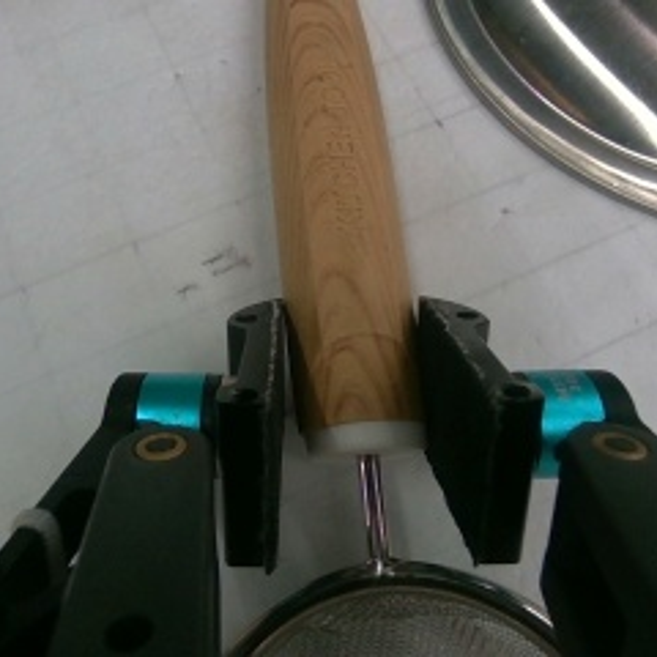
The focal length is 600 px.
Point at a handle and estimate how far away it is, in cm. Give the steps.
Position in the image: (335, 206)
Opposite edges: (279, 232), (399, 218)
Size in the image = √((399 - 279)² + (232 - 218)²) = 121 px
Actual size ≈ 2.2 cm
Distance from the camera = focal length · actual size / size in the image = 600 · 2.2 / 121 = 10.9 cm
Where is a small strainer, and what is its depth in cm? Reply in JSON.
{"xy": [458, 609], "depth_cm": 8.3}
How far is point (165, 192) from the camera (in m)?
0.126
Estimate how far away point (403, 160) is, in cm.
12.8
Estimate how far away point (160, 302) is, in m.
0.119
